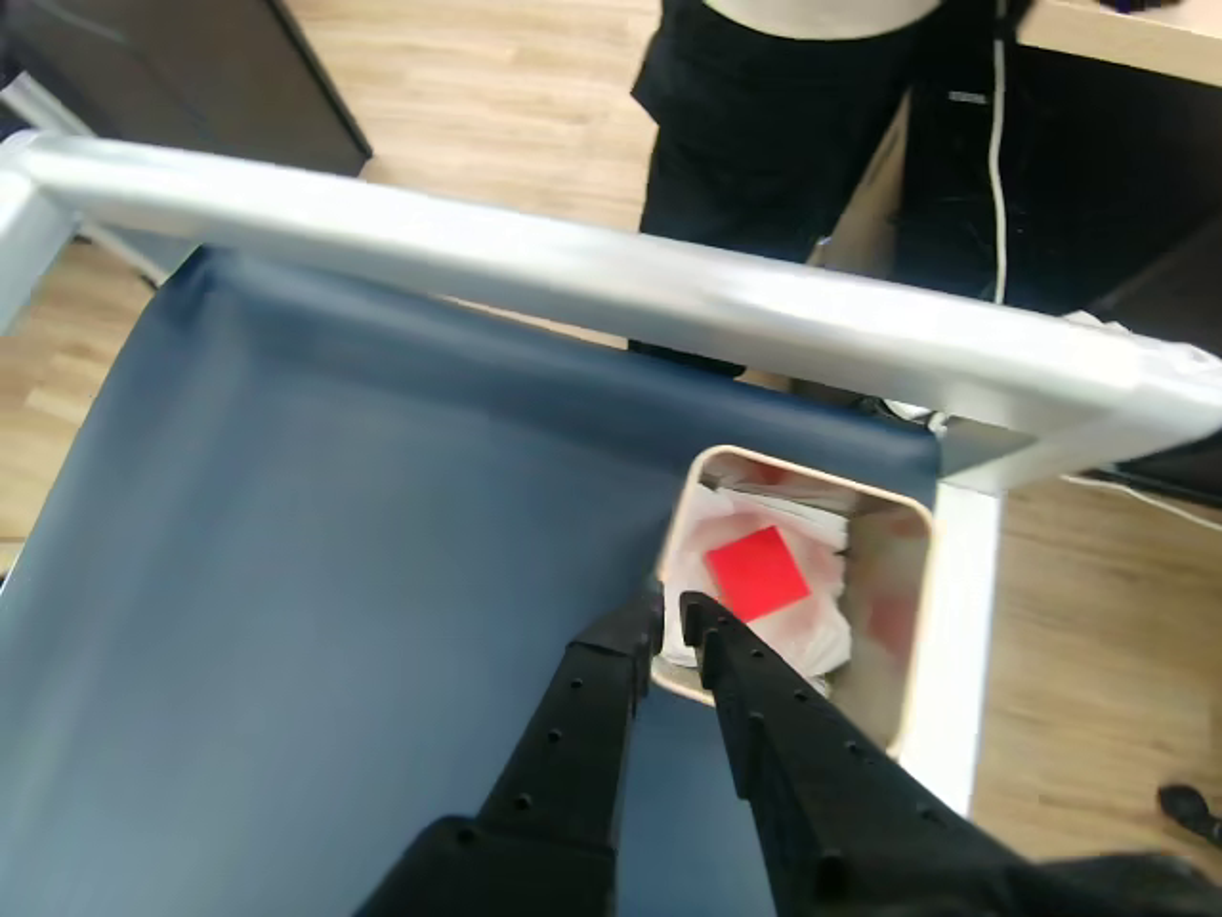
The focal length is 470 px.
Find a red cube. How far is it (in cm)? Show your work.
Pixel: (757, 570)
Opposite edges: (741, 538), (773, 611)
Apparent span = √((773 - 741)² + (611 - 538)²) = 80 px
Actual span ≈ 3.0 cm
Distance = focal length × actual span / apparent span = 470 × 3.0 / 80 = 17.6 cm
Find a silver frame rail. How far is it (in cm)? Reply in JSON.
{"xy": [575, 266], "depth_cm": 16.1}
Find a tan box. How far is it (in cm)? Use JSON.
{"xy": [915, 631], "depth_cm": 13.5}
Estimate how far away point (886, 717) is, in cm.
13.7
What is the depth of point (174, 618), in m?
0.234
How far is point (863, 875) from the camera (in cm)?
5.4
